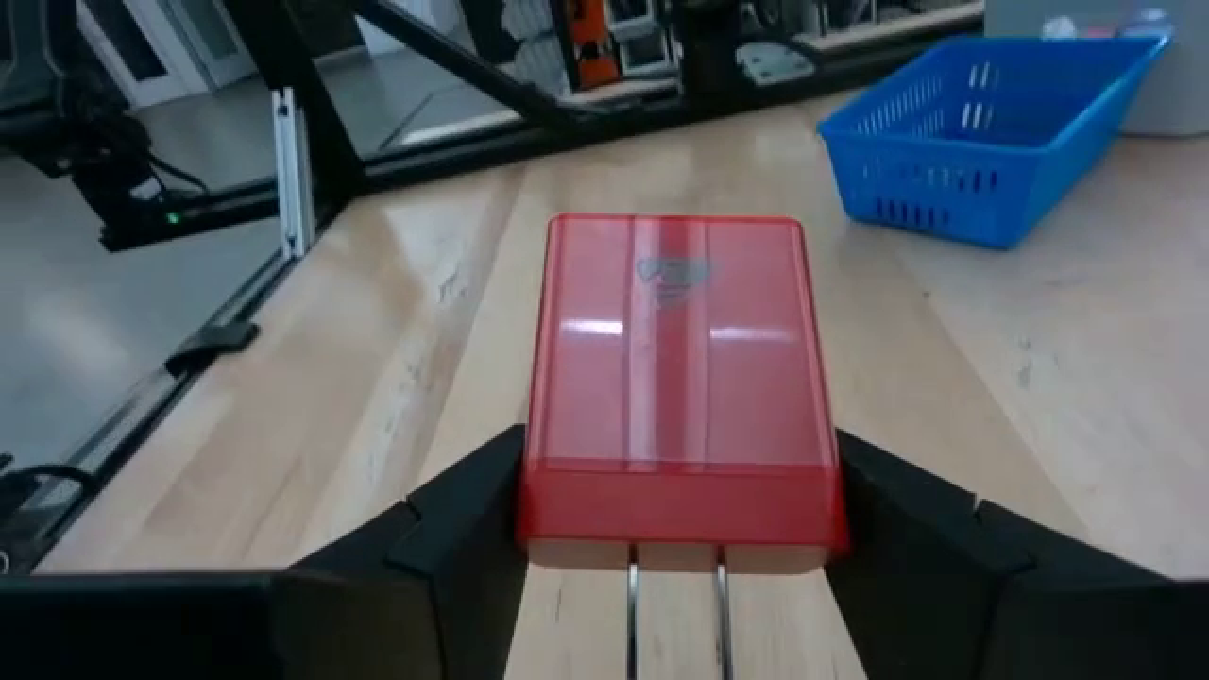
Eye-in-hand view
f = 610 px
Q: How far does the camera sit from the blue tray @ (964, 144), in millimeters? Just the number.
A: 271
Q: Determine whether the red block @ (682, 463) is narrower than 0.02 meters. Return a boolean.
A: False
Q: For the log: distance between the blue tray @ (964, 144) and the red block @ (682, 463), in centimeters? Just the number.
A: 26.2
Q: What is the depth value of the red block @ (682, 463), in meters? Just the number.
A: 0.083
